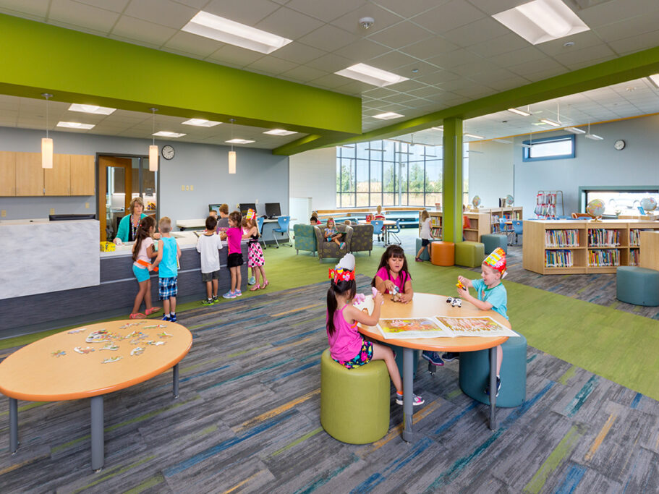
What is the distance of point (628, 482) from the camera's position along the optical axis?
2.14 m

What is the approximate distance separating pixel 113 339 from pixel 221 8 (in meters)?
3.33

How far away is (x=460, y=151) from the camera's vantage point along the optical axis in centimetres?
828

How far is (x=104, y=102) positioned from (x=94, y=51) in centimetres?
57

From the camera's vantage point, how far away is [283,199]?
1262 centimetres

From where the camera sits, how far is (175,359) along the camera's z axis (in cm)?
235

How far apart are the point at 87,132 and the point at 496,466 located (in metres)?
10.1

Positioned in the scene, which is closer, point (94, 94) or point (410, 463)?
point (410, 463)

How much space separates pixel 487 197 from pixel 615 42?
397 inches

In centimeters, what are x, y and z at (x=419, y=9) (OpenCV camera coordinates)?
(93, -246, 383)

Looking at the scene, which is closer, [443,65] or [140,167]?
[443,65]

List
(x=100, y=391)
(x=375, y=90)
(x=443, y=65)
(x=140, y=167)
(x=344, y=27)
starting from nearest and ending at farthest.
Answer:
(x=100, y=391) < (x=344, y=27) < (x=443, y=65) < (x=375, y=90) < (x=140, y=167)

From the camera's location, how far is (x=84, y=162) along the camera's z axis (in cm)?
856

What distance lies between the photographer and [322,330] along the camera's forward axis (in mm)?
4488

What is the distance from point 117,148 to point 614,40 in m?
9.99

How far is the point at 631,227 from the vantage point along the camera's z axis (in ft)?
24.3

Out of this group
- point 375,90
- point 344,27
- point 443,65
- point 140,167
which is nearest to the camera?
point 344,27

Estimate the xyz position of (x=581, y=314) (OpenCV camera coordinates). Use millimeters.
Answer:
(3438, 928, 5119)

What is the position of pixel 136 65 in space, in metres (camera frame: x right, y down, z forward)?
(-2.44, -2.29, 4.55)

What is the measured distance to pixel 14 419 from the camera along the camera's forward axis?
2.29 metres

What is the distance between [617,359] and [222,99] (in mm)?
5759

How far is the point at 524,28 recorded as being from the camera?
14.8 feet

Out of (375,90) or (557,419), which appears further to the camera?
(375,90)
